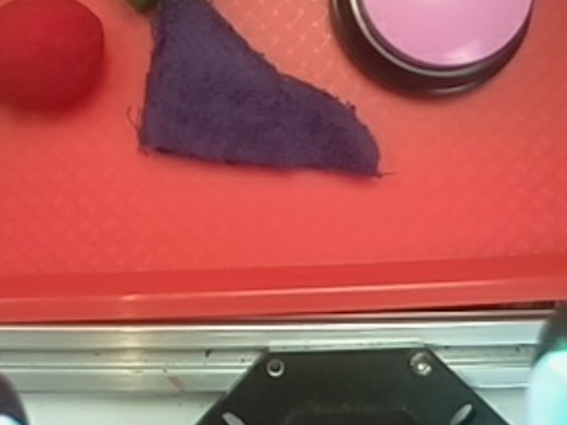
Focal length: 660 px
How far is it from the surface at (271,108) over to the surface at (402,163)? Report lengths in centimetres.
6.4 cm

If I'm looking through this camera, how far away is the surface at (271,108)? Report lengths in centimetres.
27.3 cm

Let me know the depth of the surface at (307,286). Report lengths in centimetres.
28.3 cm

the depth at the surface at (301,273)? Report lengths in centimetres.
28.9 cm

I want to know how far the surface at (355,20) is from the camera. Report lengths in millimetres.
266 mm

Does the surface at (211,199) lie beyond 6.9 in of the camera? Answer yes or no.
yes

